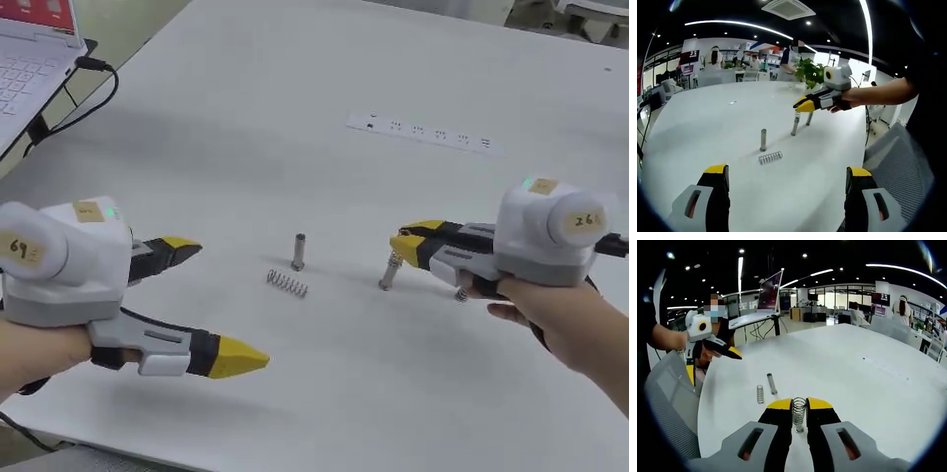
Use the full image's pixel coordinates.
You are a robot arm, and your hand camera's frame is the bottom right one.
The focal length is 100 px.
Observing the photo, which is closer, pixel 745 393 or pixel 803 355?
pixel 745 393

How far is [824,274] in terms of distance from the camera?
4.05m

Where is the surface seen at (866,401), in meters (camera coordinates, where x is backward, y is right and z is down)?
(-0.180, 0.165, 0.112)

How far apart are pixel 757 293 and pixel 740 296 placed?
102.3 cm

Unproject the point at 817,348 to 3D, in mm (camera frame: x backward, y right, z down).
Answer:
(-454, 96, -25)

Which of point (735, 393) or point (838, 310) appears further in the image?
point (838, 310)

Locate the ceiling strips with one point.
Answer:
(741, 269)

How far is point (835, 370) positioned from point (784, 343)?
306 mm

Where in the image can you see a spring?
(799, 416)

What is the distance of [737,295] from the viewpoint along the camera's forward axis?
4243 millimetres

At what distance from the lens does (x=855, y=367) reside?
0.30 m

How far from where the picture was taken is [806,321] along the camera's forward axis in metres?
4.90

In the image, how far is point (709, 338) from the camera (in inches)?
8.53

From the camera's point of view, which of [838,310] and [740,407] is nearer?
[740,407]

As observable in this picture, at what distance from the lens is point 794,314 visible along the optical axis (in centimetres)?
494.2

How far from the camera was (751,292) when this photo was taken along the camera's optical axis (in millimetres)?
4450

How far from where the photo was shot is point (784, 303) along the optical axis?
5.18 m

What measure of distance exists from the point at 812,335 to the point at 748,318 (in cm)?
40.1

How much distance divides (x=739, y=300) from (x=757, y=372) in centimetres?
585.5
